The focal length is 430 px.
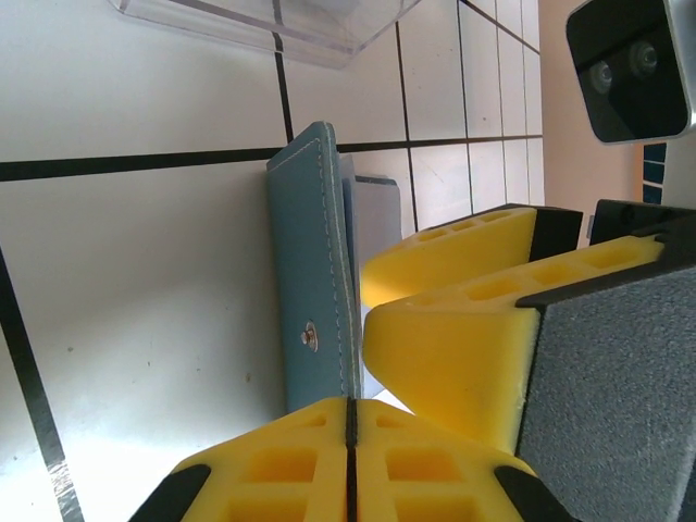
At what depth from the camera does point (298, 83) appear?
166 mm

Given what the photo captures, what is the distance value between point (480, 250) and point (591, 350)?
0.071 metres

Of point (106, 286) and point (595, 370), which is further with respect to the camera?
point (106, 286)

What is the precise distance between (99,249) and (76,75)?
42 millimetres

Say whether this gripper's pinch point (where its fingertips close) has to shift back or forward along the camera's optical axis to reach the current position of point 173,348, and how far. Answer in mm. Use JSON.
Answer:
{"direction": "forward", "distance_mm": 30}

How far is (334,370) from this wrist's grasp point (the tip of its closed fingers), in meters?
0.023

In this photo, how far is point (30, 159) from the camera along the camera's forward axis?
0.094 m

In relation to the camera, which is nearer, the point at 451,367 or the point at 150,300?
the point at 451,367

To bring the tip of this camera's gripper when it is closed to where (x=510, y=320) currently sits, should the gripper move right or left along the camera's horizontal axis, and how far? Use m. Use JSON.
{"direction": "right", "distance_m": 0.027}

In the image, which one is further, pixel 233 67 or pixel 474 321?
pixel 233 67

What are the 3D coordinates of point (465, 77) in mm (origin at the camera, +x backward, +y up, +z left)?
(-316, 137, -89)

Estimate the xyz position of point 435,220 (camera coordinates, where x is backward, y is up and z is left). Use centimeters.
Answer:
(-27.4, 2.8, -5.7)

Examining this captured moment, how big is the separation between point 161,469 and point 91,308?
2.01 inches

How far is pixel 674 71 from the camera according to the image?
10.7cm

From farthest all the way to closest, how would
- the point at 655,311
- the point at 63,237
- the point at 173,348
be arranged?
1. the point at 173,348
2. the point at 63,237
3. the point at 655,311

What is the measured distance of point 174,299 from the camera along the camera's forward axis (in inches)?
4.87

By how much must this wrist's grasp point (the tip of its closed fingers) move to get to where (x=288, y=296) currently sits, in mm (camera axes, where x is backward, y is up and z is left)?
(-51, 23, 21)

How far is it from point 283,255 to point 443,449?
0.295 ft

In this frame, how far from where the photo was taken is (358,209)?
0.643 feet

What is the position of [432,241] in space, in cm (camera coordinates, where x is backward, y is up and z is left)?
(-14.2, 0.7, -2.9)

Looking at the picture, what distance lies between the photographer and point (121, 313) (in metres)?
0.111

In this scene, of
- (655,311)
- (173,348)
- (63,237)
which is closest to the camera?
(655,311)

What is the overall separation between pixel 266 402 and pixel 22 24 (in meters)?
0.127

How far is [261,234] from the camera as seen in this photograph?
0.151 m

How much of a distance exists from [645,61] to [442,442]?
11.4 centimetres

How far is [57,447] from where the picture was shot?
0.099 metres

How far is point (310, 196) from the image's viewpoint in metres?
0.117
